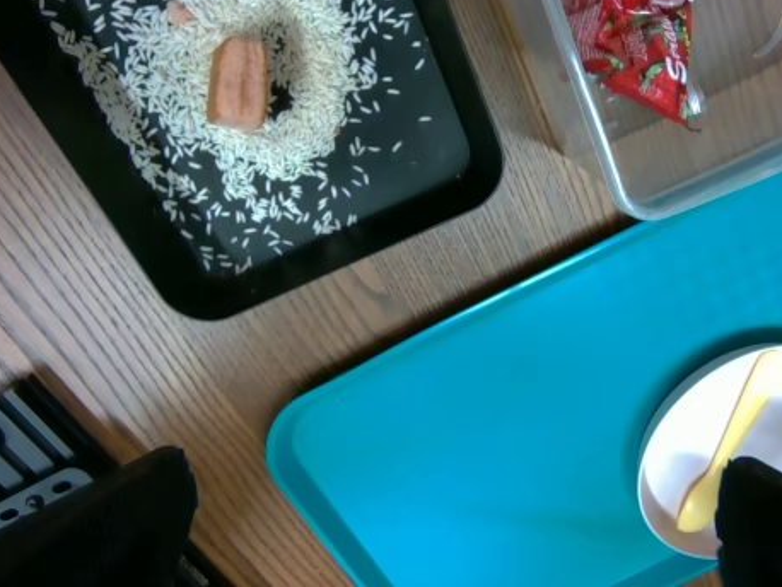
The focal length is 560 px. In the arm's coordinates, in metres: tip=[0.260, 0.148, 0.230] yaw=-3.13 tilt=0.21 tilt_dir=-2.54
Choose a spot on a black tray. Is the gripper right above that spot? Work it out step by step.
Black tray: at (412, 200)
Where the gripper would land: (385, 203)
Offset right in the picture: about 0.015 m
Offset up in the picture: about 0.002 m
Picture right, in the arm's axes = (cos(yaw), sin(yaw)) = (cos(-3.13), sin(-3.13)) = (-1.000, -0.012)
Picture up, in the arm's axes = (-sin(yaw), cos(yaw)) = (0.012, -1.000)
Move = offset right * picture right + offset up * picture up = 0.015 * (-1.000, -0.012) + 0.002 * (0.012, -1.000) = (-0.015, -0.002) m
Target = tip + move = (0.260, 0.148) + (-0.015, -0.002) = (0.245, 0.146) m
Distance to move = sqrt((-0.015)^2 + (-0.002)^2) = 0.015 m
Lined up (within 0.02 m)? 0.015 < 0.02, so yes
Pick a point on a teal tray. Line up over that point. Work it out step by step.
Teal tray: at (453, 458)
Where the gripper would land: (385, 203)
Offset right in the picture: about 0.040 m
Offset up in the picture: about -0.179 m
Picture right, in the arm's axes = (cos(yaw), sin(yaw)) = (cos(-3.13), sin(-3.13)) = (-1.000, -0.012)
Picture up, in the arm's axes = (-sin(yaw), cos(yaw)) = (0.012, -1.000)
Move = offset right * picture right + offset up * picture up = 0.040 * (-1.000, -0.012) + (-0.179) * (0.012, -1.000) = (-0.042, 0.179) m
Target = tip + move = (0.260, 0.148) + (-0.042, 0.179) = (0.218, 0.327) m
Distance to move = sqrt((-0.042)^2 + 0.179^2) = 0.184 m
Lined up before moving (within 0.02 m)? 0.184 >= 0.02, so no
